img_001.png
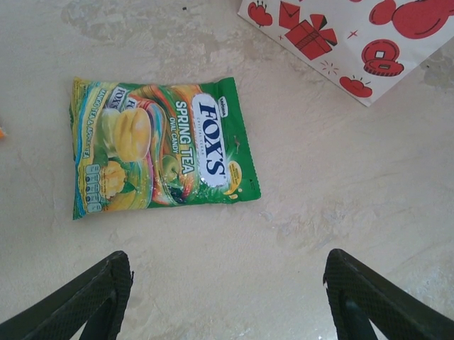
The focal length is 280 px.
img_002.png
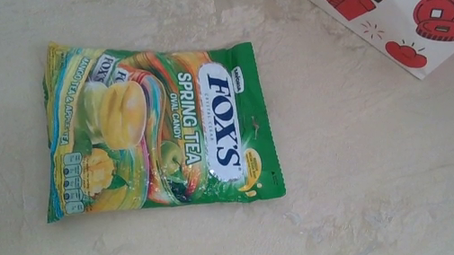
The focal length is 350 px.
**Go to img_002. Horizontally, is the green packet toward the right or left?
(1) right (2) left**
(2) left

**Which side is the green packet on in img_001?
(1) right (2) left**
(2) left

